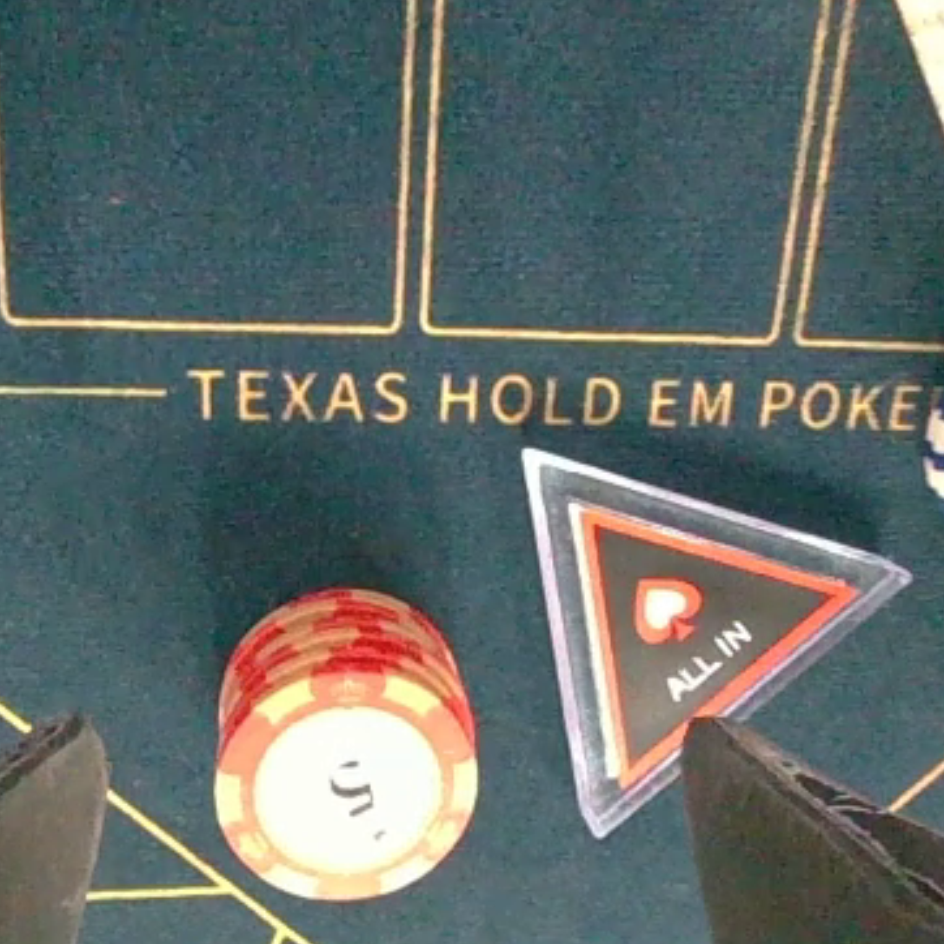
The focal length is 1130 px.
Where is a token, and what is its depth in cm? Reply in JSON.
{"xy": [348, 752], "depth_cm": 16.8}
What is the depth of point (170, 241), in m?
0.17
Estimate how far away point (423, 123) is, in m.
0.17
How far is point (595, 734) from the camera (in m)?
0.20
